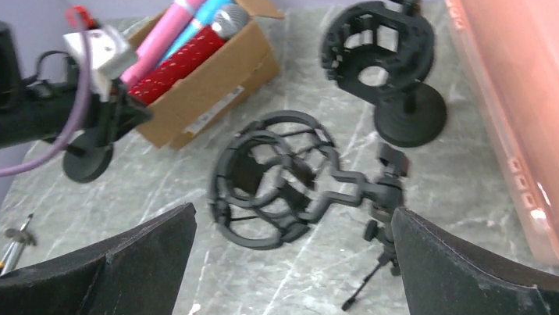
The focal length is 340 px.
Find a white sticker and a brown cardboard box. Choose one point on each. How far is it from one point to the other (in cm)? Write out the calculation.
White sticker: at (196, 126), depth: about 59.4 cm
Brown cardboard box: at (240, 67), depth: about 53.2 cm
Gap in the image plane: about 12.2 cm
Depth gap = 59.4 - 53.2 = 6.2 cm
Distance = sqrt(gap in the image plane^2 + depth gap^2) = sqrt(12.2^2 + 6.2^2) = 13.7 cm
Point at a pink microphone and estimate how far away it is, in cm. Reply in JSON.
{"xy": [162, 38], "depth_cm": 53.8}
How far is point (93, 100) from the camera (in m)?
0.375
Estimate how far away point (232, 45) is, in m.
0.508
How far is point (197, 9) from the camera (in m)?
0.542
